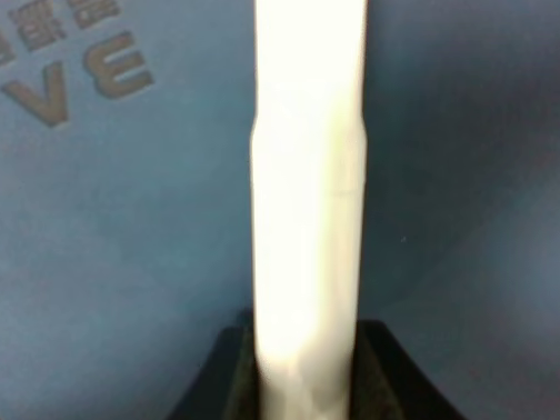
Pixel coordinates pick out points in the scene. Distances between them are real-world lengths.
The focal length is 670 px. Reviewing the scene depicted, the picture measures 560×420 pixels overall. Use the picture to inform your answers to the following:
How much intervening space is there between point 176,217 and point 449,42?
51 mm

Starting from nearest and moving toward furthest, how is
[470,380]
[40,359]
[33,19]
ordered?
1. [33,19]
2. [40,359]
3. [470,380]

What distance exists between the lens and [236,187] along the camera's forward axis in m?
0.109

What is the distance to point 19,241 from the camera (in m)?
0.109

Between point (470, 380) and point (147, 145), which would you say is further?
point (470, 380)

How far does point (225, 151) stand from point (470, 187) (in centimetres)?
4.3

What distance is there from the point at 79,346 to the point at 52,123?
40 millimetres

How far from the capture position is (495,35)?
4.25 inches

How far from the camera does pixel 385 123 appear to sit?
0.362ft

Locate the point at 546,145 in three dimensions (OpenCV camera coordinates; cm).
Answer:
(4.6, -1.1, 11.8)

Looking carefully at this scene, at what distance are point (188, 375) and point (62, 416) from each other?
2.3 cm

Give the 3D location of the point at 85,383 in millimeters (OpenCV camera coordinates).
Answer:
(-34, 31, 119)

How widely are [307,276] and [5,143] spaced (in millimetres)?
50

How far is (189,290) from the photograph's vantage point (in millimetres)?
115

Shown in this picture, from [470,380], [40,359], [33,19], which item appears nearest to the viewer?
[33,19]

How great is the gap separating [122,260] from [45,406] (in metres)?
0.031

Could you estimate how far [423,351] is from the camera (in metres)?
0.131

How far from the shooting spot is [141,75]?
101 mm

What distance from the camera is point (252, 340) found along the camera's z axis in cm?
11.2

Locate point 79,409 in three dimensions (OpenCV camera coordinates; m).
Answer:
(-0.035, 0.035, 0.120)

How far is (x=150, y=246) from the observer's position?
0.365ft

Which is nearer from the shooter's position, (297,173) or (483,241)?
(297,173)

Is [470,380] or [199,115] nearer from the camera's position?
[199,115]
